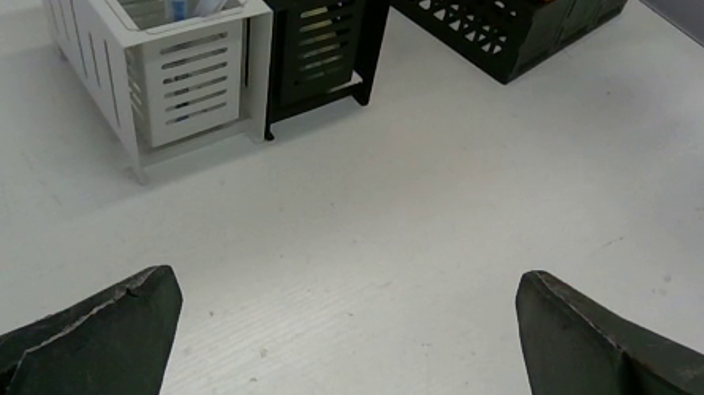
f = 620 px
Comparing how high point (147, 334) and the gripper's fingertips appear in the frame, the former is lower.
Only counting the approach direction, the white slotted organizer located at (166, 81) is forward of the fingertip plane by 260 millimeters.
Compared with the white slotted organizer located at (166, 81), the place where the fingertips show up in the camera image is lower.
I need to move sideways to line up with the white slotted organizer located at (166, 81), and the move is 136 millimeters left.
